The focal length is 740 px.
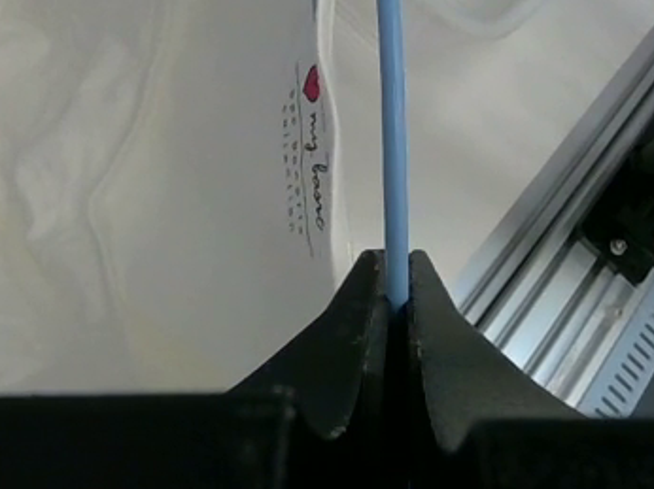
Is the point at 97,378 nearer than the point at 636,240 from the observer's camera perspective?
Yes

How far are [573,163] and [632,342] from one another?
0.500 feet

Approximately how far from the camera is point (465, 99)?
0.591 meters

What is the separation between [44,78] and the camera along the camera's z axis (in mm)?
441

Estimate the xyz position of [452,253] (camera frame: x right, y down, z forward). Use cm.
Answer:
(9.4, 0.7, 55.0)

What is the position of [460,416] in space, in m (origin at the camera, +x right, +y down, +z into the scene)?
(0.013, 0.016, 0.071)

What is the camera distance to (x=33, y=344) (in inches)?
16.93

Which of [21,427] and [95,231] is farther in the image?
[95,231]

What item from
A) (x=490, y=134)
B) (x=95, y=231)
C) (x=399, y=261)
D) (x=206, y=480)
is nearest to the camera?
(x=206, y=480)

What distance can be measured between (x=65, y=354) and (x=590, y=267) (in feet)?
1.266

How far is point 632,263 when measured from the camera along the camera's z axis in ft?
1.885

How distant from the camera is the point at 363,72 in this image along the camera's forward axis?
1.874 feet

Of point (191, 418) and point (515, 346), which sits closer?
point (191, 418)

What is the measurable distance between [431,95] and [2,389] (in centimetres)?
36.2

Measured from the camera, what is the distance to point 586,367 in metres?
0.552

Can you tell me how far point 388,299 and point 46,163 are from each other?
0.365 meters

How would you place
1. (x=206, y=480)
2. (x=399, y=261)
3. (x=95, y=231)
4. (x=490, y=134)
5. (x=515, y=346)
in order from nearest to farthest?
(x=206, y=480), (x=399, y=261), (x=95, y=231), (x=515, y=346), (x=490, y=134)

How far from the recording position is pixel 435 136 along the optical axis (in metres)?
0.573

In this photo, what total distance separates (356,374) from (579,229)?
0.537 meters

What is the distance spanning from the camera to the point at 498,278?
1.815 feet

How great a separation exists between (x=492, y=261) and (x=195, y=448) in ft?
1.767

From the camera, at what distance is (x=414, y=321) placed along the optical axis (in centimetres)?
10.4

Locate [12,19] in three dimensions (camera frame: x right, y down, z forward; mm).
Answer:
(-187, -134, 443)
